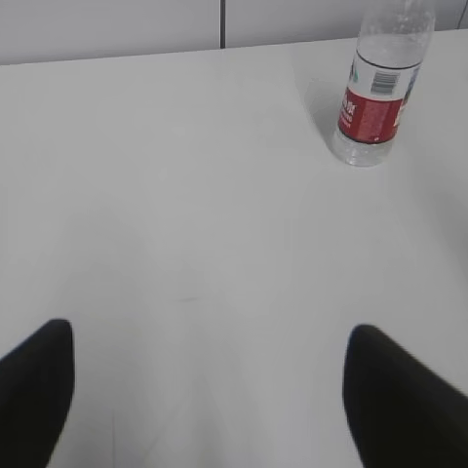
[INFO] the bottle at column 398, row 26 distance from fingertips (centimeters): 38.8
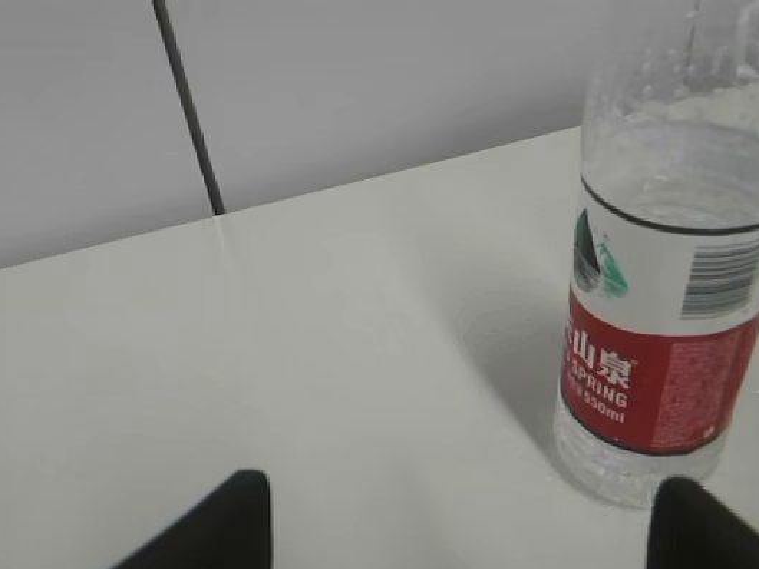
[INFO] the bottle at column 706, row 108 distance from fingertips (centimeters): 11.8
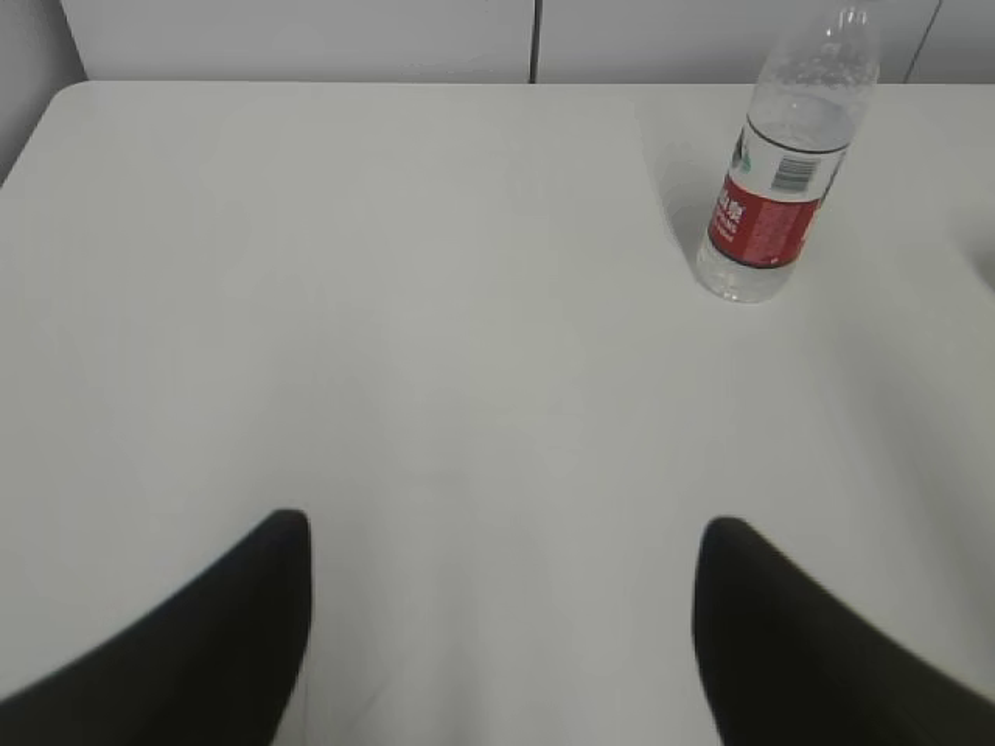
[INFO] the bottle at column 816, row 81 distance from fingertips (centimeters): 38.0
